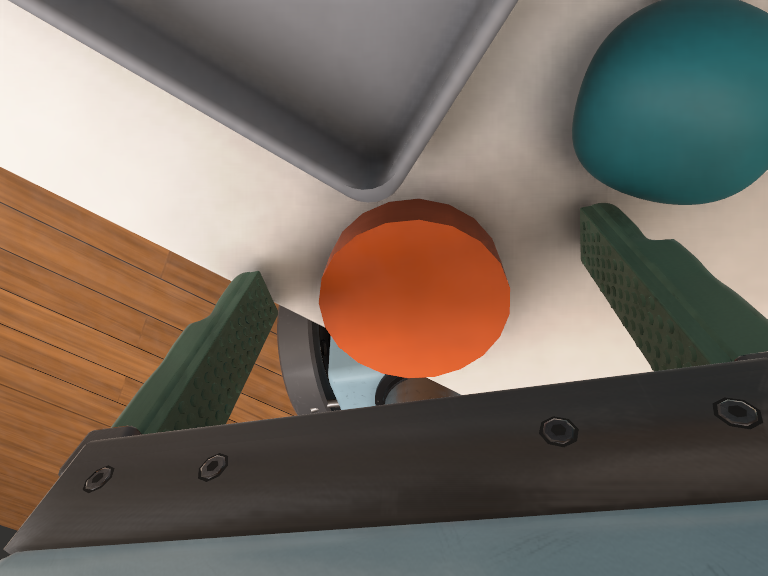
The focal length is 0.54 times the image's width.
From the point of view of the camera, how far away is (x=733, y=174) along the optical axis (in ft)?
0.340

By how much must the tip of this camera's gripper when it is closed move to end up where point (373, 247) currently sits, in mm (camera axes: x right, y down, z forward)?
(-14, -5, -15)

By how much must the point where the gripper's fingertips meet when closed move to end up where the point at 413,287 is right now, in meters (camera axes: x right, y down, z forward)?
(-0.001, 0.008, -0.008)

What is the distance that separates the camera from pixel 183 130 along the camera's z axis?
0.457 feet

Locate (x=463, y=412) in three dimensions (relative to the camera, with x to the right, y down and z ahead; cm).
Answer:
(1.2, 1.8, 6.2)

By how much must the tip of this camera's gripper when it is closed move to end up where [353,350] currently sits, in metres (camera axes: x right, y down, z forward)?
(-0.022, 0.031, 0.009)

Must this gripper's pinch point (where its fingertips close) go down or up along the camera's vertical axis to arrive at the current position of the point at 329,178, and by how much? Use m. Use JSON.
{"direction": "up", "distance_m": 0.020}

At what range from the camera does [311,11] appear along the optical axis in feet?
0.377

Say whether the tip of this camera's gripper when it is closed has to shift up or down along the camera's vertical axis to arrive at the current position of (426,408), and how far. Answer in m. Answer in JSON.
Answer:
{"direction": "down", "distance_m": 0.026}

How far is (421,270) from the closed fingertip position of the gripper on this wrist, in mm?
12

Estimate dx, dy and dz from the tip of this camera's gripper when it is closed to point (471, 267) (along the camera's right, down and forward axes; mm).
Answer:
(18, 1, -14)

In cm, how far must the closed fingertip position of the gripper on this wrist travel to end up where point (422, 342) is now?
2.8

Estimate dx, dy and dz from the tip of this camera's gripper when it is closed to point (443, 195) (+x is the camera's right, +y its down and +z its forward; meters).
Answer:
(0.009, -0.023, -0.007)

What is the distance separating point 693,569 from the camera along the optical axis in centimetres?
4.0

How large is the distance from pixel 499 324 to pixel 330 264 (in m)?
0.062

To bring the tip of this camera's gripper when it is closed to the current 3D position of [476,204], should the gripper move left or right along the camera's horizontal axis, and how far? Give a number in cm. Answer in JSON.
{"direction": "right", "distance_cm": 2.1}

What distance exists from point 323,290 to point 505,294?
6.1 cm

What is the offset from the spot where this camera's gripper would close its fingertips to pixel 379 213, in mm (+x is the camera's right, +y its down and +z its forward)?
(-12, -17, -10)

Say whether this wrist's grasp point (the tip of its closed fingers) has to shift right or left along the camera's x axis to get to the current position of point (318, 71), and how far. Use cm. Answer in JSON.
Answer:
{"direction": "left", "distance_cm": 2.9}

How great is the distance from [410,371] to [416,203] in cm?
6.4
